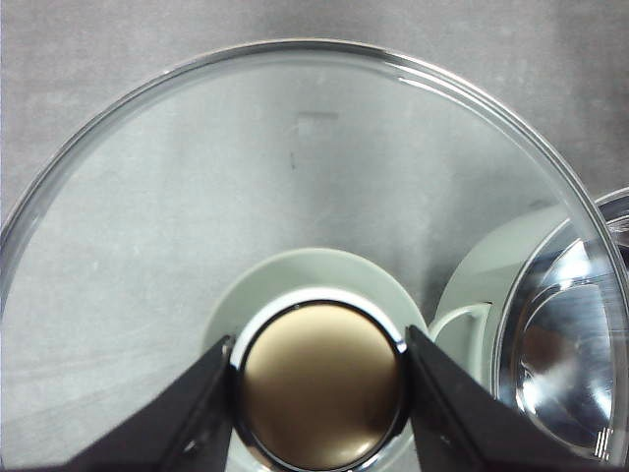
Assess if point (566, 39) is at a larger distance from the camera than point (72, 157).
Yes.
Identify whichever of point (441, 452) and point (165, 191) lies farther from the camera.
point (165, 191)
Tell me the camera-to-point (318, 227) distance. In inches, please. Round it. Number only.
16
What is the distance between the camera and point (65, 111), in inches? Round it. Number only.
16
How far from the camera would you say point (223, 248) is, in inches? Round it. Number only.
16
